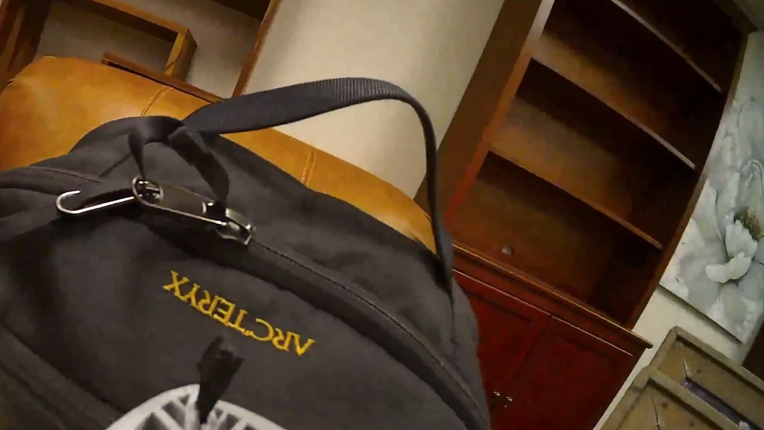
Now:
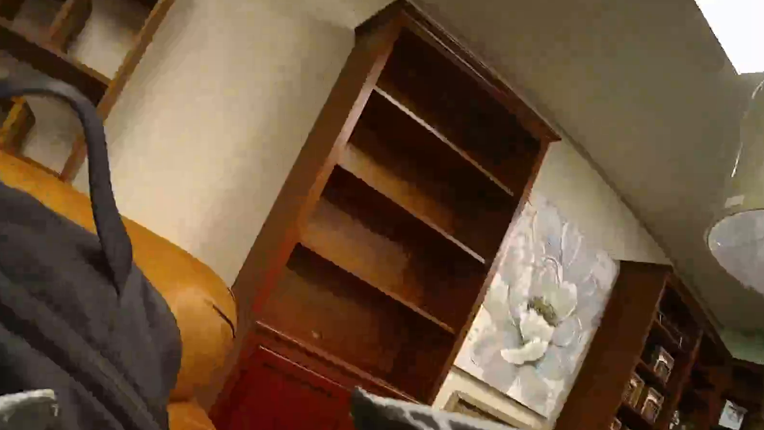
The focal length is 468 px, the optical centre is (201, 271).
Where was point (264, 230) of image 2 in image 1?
[449, 137]
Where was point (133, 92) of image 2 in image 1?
[293, 0]
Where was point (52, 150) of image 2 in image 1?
[217, 77]
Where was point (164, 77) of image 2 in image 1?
out of view
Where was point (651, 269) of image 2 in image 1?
out of view
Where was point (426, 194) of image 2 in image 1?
[630, 87]
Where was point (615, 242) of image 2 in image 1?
out of view
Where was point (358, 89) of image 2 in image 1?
out of view
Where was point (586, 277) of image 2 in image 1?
out of view
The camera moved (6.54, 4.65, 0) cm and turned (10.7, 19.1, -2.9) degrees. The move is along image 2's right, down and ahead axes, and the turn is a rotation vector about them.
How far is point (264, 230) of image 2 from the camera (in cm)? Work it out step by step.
Match in image 1: (449, 137)
Lens distortion: too large to triangulate
Depth: about 190.0 cm
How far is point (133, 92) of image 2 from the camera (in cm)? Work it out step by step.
Match in image 1: (293, 0)
Lens distortion: too large to triangulate
Depth: about 177.1 cm
